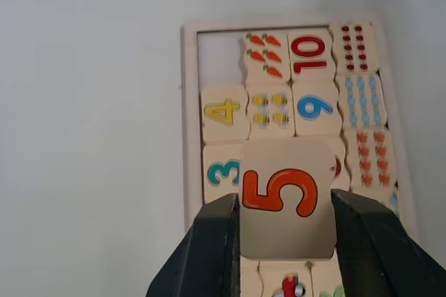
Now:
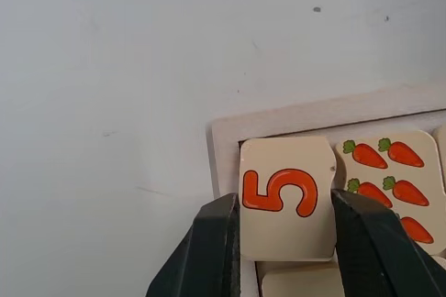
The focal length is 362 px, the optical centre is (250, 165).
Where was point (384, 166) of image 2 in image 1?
[264, 45]
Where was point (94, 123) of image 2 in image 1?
[119, 16]
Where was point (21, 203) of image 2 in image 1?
[68, 51]
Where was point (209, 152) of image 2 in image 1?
[180, 35]
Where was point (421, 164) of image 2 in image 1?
[280, 46]
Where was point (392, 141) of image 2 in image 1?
[268, 35]
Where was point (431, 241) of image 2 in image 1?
[281, 77]
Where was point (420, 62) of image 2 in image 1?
[284, 7]
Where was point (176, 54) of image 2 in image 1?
out of view
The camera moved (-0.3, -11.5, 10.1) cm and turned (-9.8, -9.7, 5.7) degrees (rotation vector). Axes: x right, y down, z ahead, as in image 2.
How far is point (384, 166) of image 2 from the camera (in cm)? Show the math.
Same point in image 1: (264, 45)
Lens distortion: small
With the camera's turn undone = (264, 45) rotated by (9.8, 9.7, -5.7) degrees = (313, -36)
Shift in y = -36 - 166 = -202 px
Pixels from centre = -36 - 165 = -201 px
Depth = (focal length * move down - pixels from centre * move ahead) / shift = (362 * (-11.5) - (-201) * 10.1) / (-202) = (-4163 - (-2030.1)) / (-202) = -2132.9 / (-202) = 10.6 cm
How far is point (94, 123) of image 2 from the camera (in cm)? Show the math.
Same point in image 1: (119, 16)
Lens distortion: small
With the camera's turn undone = (119, 16) rotated by (9.8, 9.7, -5.7) degrees = (159, -41)
Shift in y = -41 - 123 = -164 px
Pixels from centre = -41 - 165 = -206 px
Depth = (focal length * move down - pixels from centre * move ahead) / shift = (362 * (-11.5) - (-206) * 10.1) / (-164) = (-4163 - (-2080.6)) / (-164) = -2082.4 / (-164) = 12.7 cm
